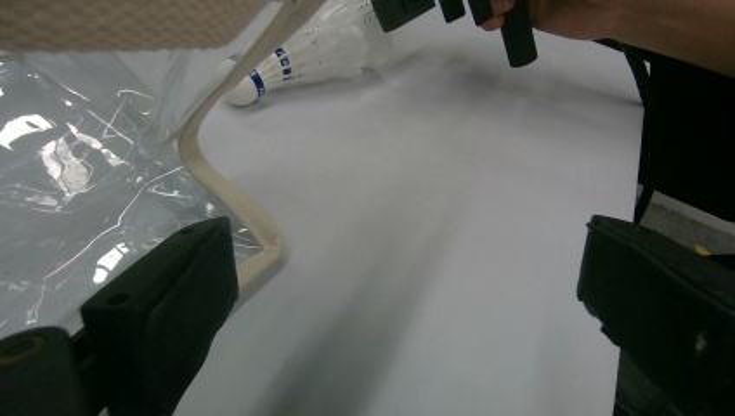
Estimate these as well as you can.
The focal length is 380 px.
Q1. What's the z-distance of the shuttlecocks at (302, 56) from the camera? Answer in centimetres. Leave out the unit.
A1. 26.8

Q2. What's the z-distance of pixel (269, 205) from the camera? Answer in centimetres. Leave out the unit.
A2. 19.7

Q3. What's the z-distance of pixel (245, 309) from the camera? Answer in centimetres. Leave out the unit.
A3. 15.4

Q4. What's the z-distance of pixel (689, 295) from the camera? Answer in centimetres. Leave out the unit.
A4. 6.2

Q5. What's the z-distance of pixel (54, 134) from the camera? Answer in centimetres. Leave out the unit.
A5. 20.4

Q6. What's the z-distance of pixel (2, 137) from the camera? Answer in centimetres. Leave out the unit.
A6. 19.4

